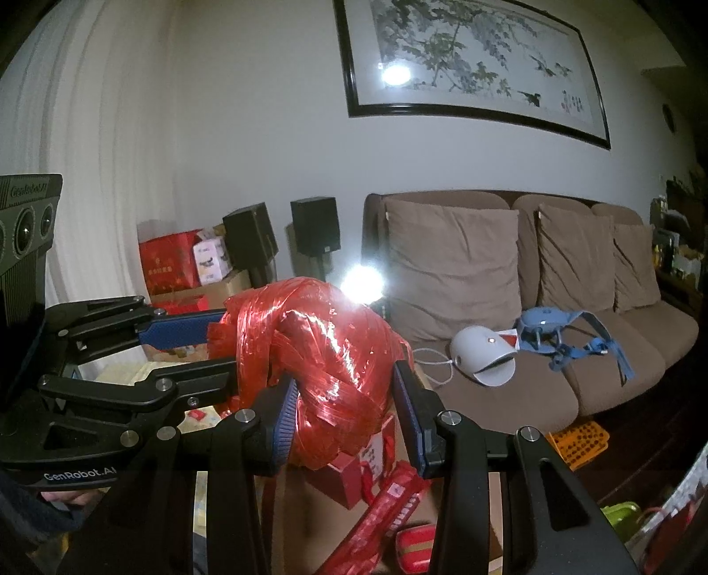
Q: How far from the camera would you say the spot at (384, 62) is? I need it in centimeters. Answer in JSON.
A: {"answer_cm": 90.8}
Q: Please report the distance between the lens and the spot at (481, 384). I need it in centimeters. Answer in JSON.
A: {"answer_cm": 66.4}
Q: For this photo, is the spot at (524, 185) or the spot at (382, 439) closer to the camera? Answer in JSON.
A: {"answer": "spot at (382, 439)"}
Q: How far into the scene is the spot at (548, 405), counting from the camera? I need it in centimeters. Answer in JSON.
A: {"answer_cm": 54.7}
Q: What is the distance between the camera and the spot at (161, 170)? I need it in centimeters. Answer in JSON.
A: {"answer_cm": 96.1}
Q: How far is the spot at (282, 264) from where the picture was taken? I need it in centimeters. Answer in JSON.
A: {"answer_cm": 128.0}
